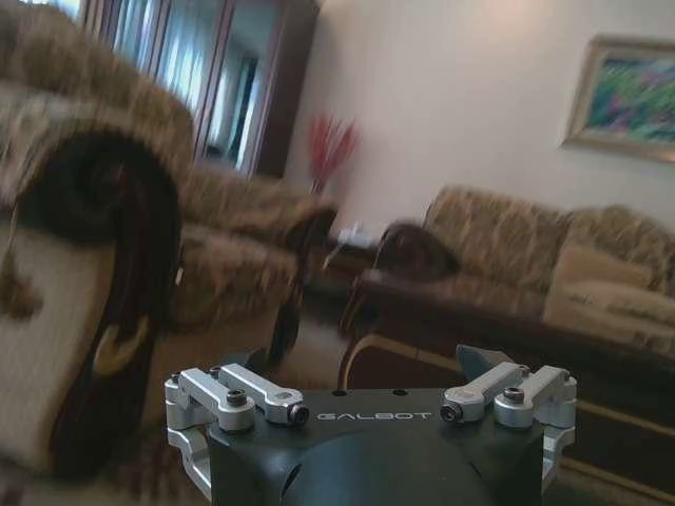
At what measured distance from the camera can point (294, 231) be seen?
138.7cm

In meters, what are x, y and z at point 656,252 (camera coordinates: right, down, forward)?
(1.635, -0.035, 2.128)

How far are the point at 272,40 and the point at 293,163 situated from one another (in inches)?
31.95

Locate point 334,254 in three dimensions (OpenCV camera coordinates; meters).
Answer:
(-0.023, -0.022, 2.064)

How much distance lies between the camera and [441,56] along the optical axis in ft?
8.936

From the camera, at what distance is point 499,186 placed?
8.578ft

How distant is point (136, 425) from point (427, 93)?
257.7 cm

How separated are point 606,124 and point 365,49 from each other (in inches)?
63.40

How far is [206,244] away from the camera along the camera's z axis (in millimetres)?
1006

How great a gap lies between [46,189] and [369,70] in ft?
8.769

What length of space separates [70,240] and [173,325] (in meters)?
0.337

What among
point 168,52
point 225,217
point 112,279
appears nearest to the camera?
point 112,279

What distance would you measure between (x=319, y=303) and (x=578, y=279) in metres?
1.564

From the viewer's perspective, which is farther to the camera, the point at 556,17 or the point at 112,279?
the point at 556,17

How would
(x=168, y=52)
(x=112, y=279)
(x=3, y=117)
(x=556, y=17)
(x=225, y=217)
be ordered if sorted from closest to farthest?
(x=3, y=117)
(x=112, y=279)
(x=225, y=217)
(x=556, y=17)
(x=168, y=52)

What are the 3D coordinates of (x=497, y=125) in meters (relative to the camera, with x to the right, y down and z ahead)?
(0.998, -0.844, 2.620)

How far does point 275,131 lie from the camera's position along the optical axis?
279.8cm

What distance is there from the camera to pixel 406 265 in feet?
6.166

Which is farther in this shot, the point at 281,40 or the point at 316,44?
the point at 316,44

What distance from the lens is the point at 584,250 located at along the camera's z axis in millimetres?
2175

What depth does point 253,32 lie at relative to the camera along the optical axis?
269.5 centimetres

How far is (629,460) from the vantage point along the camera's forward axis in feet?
1.927

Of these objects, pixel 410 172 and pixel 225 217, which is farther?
pixel 410 172
